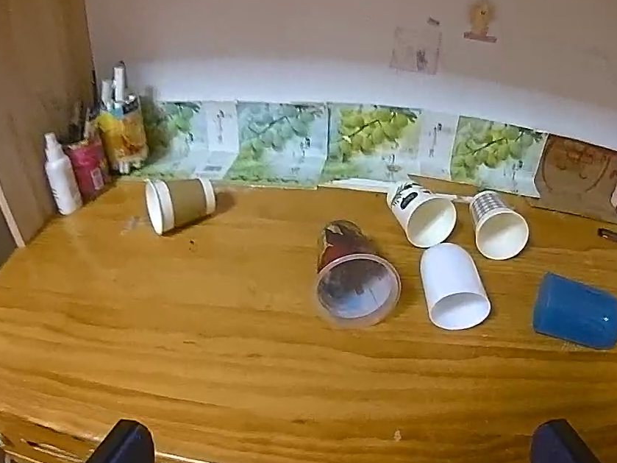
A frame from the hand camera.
Query: What gripper opening do I need for the frosted white cup at (456,302)? In mm, please.
Result: 64
Query: What is the longest dimension of the frosted white cup at (456,302)? In mm, please.
Result: 98
Query: Please report the distance between the lens and the blue cup at (575,312). In mm, please.
Result: 448
